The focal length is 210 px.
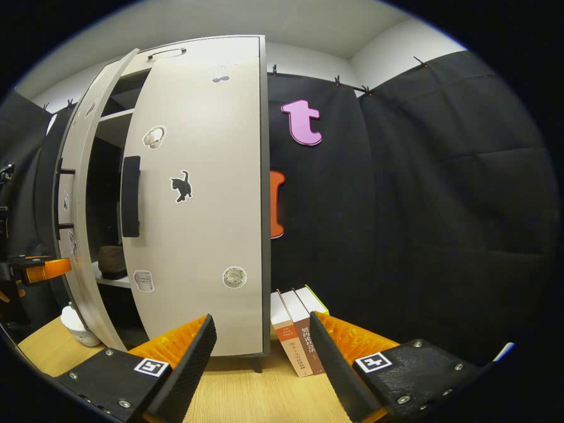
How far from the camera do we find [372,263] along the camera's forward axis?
37.41 inches

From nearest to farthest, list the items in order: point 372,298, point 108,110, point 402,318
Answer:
point 108,110 → point 402,318 → point 372,298

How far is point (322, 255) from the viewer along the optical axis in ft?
3.061

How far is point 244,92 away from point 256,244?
0.289m

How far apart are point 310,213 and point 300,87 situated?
0.828 metres

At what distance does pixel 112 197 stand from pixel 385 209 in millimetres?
1189

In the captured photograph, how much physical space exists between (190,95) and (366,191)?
92.0 centimetres

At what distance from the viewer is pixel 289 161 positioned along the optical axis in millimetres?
931

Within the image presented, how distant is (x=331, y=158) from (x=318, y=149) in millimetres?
84

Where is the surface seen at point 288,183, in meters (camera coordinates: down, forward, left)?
(-0.147, 0.928, -0.031)

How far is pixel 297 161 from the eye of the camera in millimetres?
936

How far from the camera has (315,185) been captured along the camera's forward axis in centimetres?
94.3

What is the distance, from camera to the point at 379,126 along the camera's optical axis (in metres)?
0.929

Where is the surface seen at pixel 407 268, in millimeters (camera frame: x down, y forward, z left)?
(285, 763, -590)

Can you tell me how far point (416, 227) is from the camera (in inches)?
29.47

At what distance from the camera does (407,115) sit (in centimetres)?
75.1

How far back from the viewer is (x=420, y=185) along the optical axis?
73.2 centimetres

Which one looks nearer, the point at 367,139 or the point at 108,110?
the point at 108,110

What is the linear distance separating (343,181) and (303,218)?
0.960ft

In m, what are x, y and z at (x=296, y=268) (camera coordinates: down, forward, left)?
(0.304, 0.919, -0.073)

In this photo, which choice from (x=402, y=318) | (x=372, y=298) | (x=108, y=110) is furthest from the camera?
(x=372, y=298)

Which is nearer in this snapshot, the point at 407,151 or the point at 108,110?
the point at 108,110

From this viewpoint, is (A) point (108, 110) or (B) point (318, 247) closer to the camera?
(A) point (108, 110)
